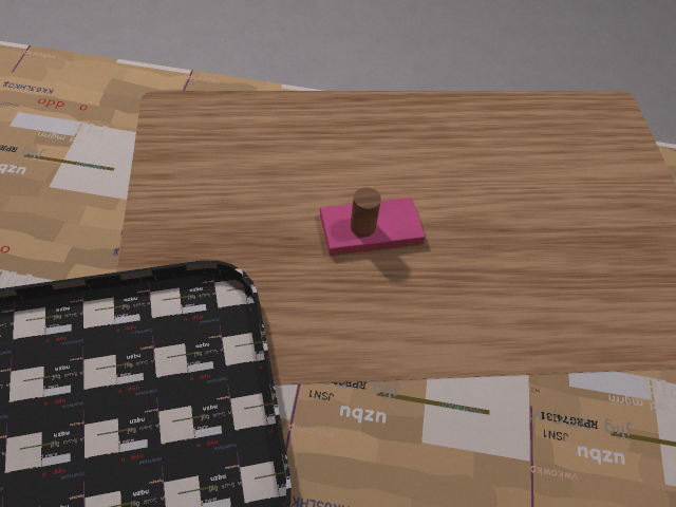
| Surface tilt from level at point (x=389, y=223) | 0° |
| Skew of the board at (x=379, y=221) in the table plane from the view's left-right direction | 11° |
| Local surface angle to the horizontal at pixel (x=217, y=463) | 0° |
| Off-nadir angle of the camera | 36° |
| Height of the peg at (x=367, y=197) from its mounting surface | 4 centimeters |
